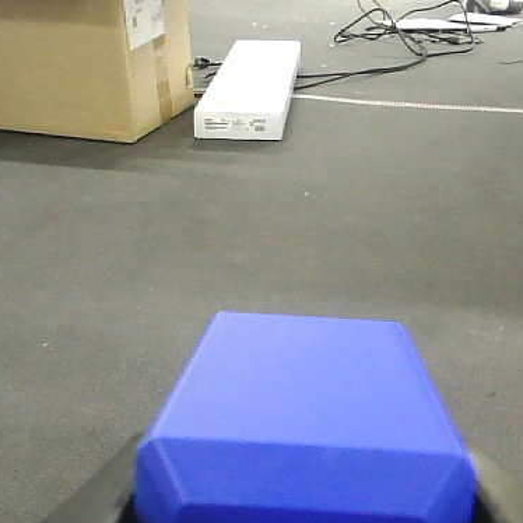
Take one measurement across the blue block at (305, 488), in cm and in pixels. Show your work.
Actual size ≈ 4.6 cm
Edges: (135, 494), (475, 484)
Size in pixels = √((475 - 135)² + (494 - 484)²) = 340 px
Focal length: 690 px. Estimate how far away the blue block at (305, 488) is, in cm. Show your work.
Depth = focal length · actual size / size in pixels = 690 · 4.6 / 340 = 9.3 cm
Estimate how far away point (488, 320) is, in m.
0.64
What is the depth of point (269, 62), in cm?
134.2
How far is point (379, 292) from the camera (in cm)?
68.5
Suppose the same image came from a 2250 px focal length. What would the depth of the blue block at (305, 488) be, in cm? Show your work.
Depth = focal length · actual size / size in pixels = 2250 · 4.6 / 340 = 30.4 cm
